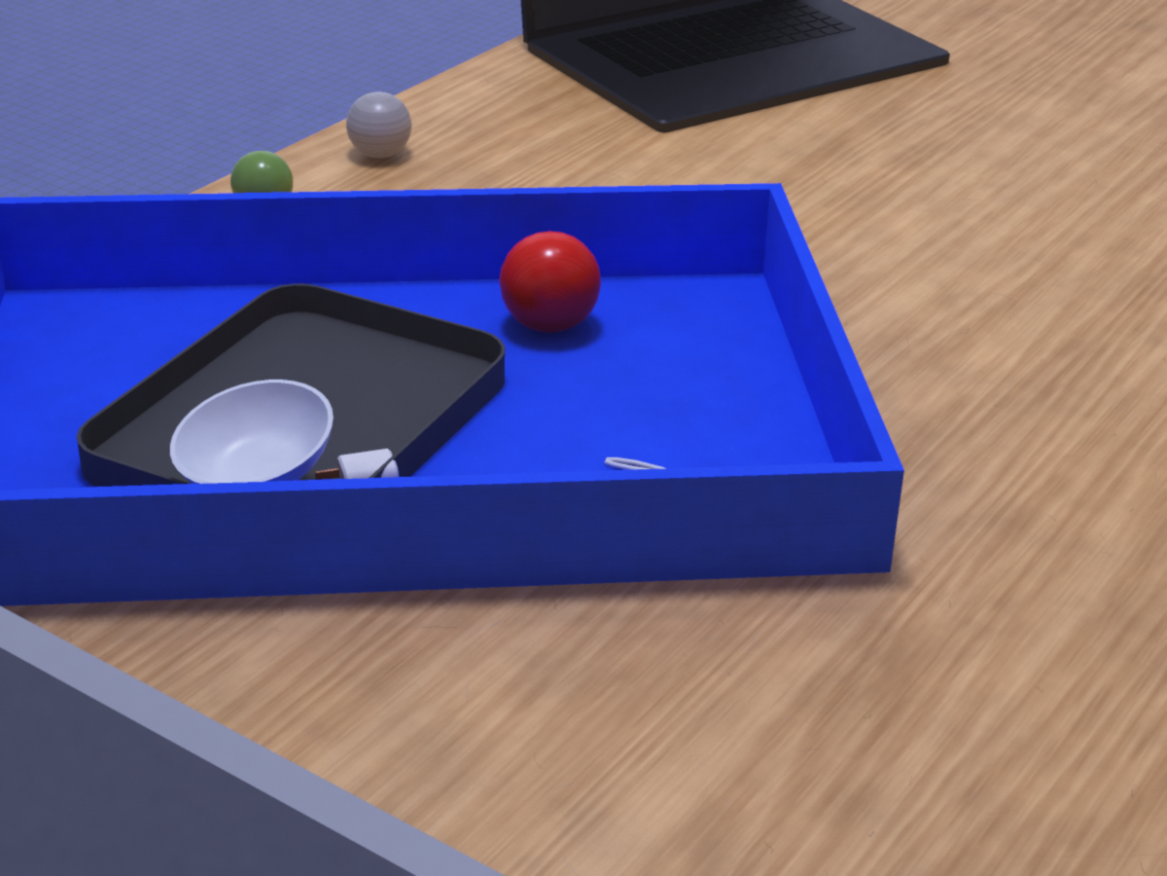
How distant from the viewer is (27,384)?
1331 millimetres

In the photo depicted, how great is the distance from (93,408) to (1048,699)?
2.165ft

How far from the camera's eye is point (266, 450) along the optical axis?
1212 mm

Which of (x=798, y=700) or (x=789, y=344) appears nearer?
(x=798, y=700)

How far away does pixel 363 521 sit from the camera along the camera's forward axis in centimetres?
111.8

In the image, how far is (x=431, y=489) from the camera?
43.72 inches

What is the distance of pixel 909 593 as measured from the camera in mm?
1159

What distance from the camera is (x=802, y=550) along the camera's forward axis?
1.16m

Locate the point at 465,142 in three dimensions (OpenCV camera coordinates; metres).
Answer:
(-0.105, -0.263, 1.704)

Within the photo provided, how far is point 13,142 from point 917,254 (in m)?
2.64

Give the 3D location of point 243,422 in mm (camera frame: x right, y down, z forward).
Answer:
(-217, -10, 1224)

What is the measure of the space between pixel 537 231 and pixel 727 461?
28.9cm

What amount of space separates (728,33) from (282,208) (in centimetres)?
65.0

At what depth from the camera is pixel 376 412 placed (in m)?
1.31

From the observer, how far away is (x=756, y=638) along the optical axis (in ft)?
3.67

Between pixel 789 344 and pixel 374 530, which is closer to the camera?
pixel 374 530
